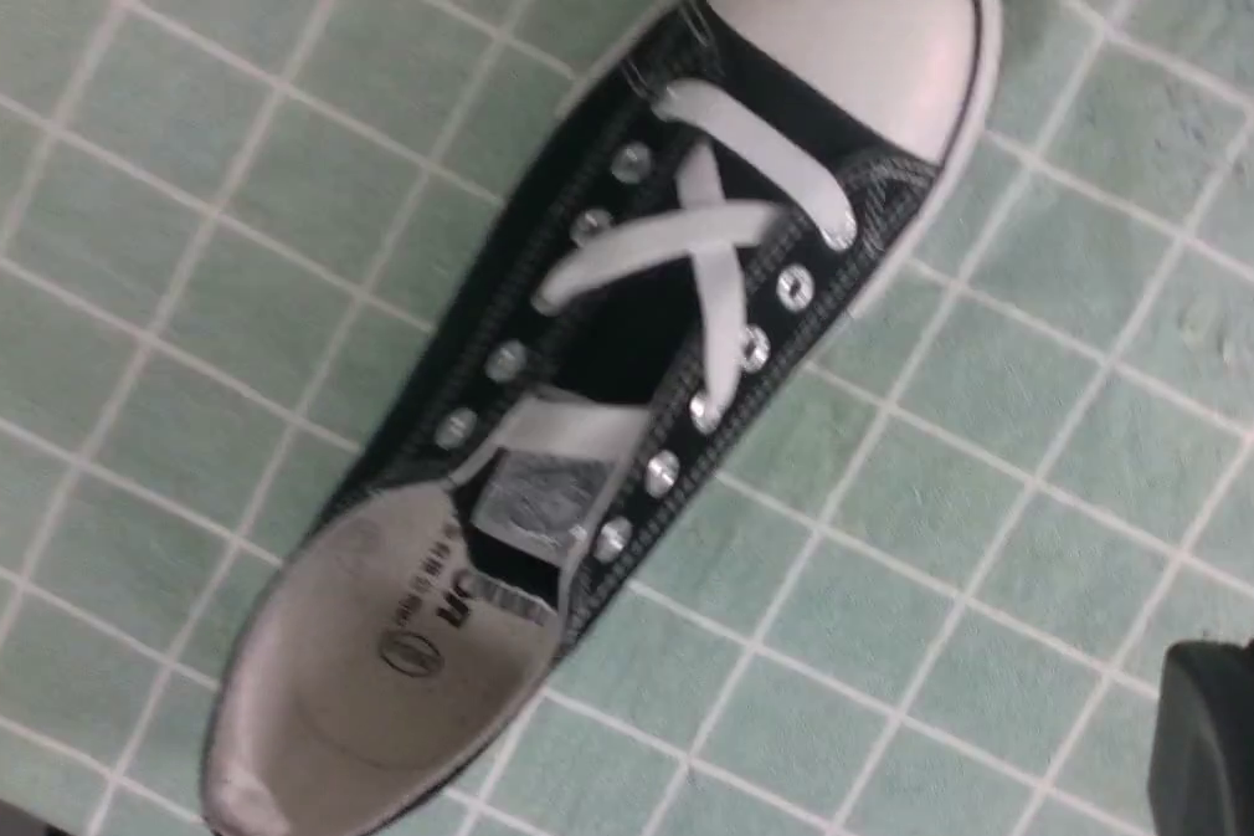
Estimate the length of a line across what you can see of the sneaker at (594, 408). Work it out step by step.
Physical size ≈ 7.3 cm
Opposite edges: (458, 296), (695, 491)
Size in pixels = √((695 − 458)² + (491 − 296)²) = 307 px
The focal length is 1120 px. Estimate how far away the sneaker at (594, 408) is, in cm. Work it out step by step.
Distance = focal length × physical size ÷ size in pixels = 1120 × 7.3 ÷ 307 = 26.6 cm
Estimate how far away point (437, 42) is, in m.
0.310
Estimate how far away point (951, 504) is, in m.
0.315
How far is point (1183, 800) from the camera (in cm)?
11.2
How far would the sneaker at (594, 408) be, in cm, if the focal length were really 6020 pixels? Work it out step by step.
Distance = focal length × physical size ÷ size in pixels = 6020 × 7.3 ÷ 307 = 143.1 cm
